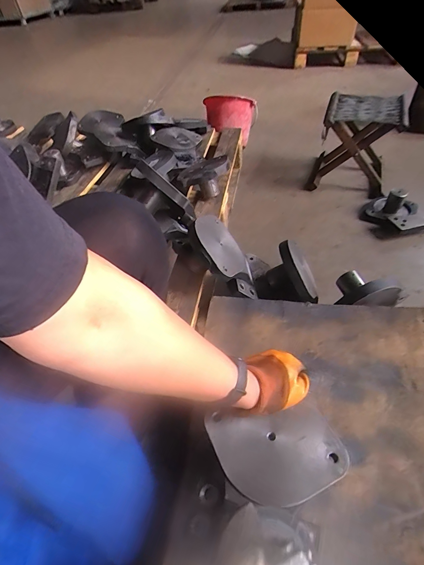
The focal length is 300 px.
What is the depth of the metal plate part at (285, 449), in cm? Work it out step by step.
Endpoints: (215, 454), (349, 454)
Actual span: about 15.9 cm
Span in pixels = 349 - 215 = 134 px
Distance from the camera = focal length * actual span / span in pixels = 300 * 15.9 / 134 = 35.6 cm
